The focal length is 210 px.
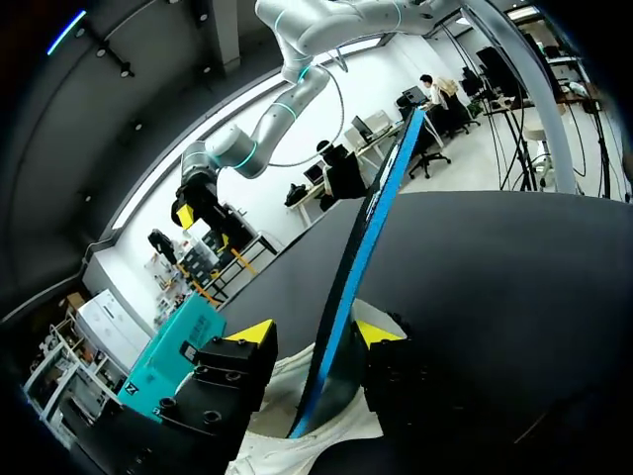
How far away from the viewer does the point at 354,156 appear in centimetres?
226.5

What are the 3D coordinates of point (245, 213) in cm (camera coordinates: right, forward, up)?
(-102.4, 296.8, 43.8)

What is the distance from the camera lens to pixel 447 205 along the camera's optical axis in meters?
0.338

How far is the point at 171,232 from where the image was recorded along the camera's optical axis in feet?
9.033

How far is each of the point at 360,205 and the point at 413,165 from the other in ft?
10.079

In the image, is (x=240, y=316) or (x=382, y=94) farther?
(x=382, y=94)

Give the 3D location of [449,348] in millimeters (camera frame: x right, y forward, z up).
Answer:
(130, 152, -102)

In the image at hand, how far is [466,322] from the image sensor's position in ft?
0.523

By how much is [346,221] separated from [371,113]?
136.39 inches

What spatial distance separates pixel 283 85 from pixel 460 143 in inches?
120.91

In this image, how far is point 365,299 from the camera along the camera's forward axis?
30.9 centimetres

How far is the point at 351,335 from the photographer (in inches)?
4.13

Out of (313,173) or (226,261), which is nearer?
(226,261)

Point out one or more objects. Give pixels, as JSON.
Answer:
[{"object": "insole", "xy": [347, 287]}]

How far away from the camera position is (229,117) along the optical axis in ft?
8.737

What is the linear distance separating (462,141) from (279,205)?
10.518ft

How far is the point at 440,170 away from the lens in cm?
228.8

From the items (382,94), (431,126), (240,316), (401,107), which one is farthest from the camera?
(382,94)
